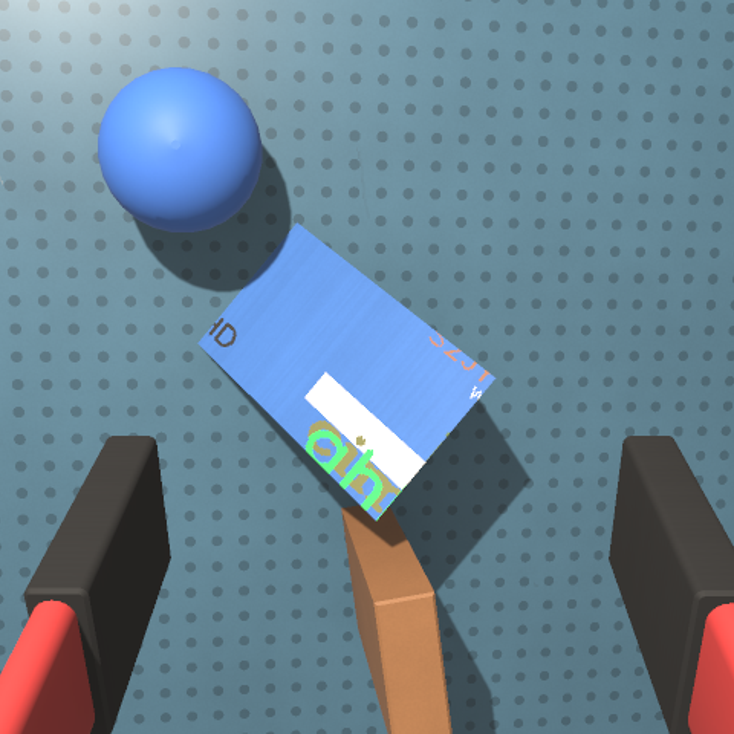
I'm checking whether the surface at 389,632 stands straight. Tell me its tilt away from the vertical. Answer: 89°
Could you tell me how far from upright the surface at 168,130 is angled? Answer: 80°
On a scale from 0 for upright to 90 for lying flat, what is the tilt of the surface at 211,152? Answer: 66°
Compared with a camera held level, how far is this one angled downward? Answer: 79°
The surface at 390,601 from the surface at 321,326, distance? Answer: 9 cm
